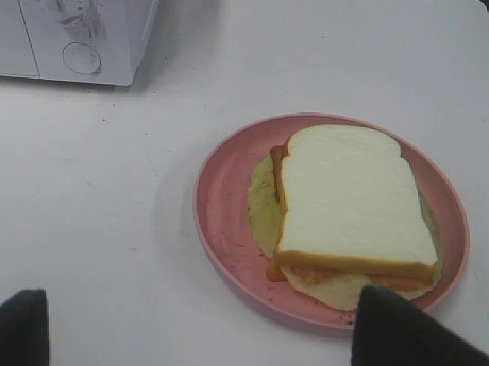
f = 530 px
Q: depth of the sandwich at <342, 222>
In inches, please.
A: roughly 14.8 in
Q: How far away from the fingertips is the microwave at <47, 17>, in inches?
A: roughly 16.6 in
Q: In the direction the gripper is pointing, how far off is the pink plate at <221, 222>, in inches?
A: roughly 11.5 in
